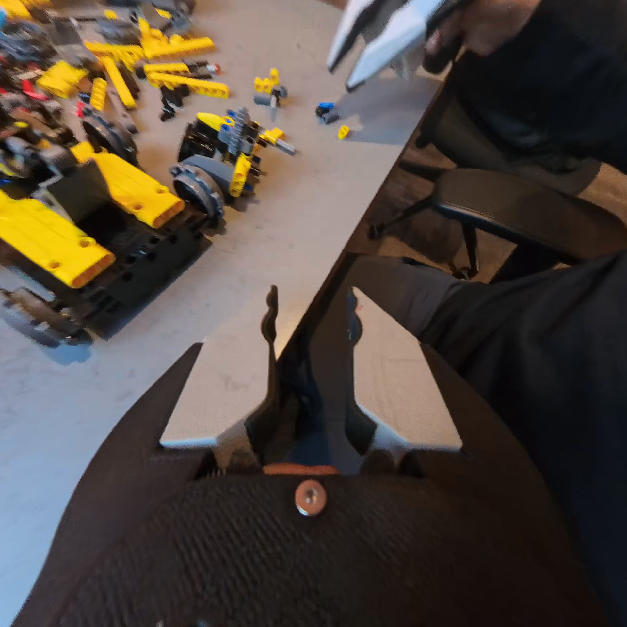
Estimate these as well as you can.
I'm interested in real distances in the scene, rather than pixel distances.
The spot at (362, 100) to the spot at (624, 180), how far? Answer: 215.6 cm
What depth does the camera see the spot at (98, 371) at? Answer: 14.4 cm
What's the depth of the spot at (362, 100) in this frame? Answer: 28.7 cm
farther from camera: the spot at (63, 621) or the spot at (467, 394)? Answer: the spot at (467, 394)
